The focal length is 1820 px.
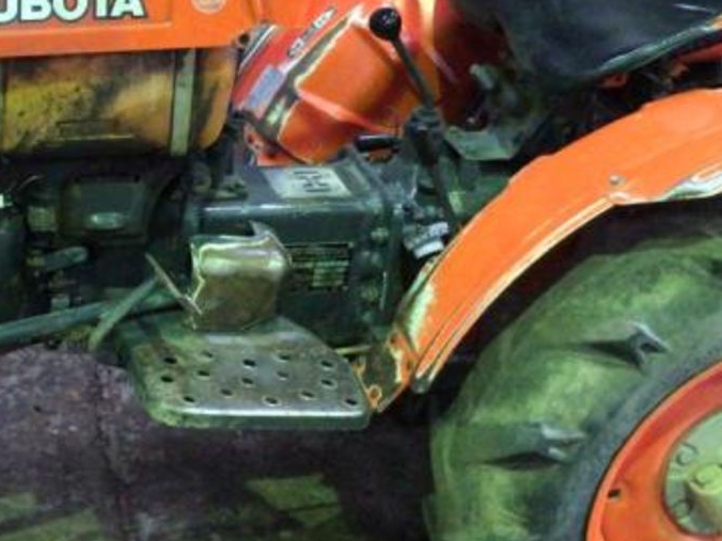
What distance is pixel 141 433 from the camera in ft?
9.87

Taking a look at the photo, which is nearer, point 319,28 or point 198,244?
point 198,244

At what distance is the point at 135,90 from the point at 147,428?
0.98 m

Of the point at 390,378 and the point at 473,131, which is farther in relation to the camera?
the point at 473,131

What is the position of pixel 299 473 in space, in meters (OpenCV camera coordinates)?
(-0.10, 0.33, 2.95)

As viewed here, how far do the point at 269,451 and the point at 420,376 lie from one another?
789 mm

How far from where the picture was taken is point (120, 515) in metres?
2.79

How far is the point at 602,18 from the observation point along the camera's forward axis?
262 centimetres

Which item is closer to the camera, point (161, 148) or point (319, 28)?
point (161, 148)

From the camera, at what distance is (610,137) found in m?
2.37

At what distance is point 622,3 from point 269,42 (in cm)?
58

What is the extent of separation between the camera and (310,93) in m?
2.89

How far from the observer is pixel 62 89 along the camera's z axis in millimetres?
2149

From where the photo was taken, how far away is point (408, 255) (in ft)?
8.28

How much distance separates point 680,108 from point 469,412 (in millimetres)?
496

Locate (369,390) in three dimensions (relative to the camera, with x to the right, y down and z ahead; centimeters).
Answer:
(1, 15, 232)

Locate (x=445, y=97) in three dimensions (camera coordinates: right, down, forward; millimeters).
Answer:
(137, -281, 2958)

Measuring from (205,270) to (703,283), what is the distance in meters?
0.61

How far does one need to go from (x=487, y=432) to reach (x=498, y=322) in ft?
0.76

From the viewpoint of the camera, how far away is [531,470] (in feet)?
7.36

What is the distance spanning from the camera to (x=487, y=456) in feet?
7.40
